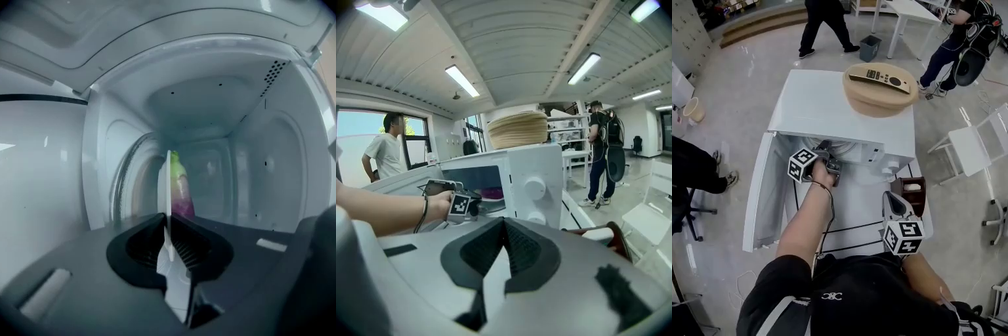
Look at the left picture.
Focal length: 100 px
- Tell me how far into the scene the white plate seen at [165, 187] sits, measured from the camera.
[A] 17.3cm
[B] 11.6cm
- [B]
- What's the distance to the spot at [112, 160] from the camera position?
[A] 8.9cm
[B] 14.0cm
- [A]
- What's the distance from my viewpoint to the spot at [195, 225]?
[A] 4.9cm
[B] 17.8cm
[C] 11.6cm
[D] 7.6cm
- [D]
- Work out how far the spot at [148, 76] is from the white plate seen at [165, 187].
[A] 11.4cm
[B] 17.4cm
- [A]
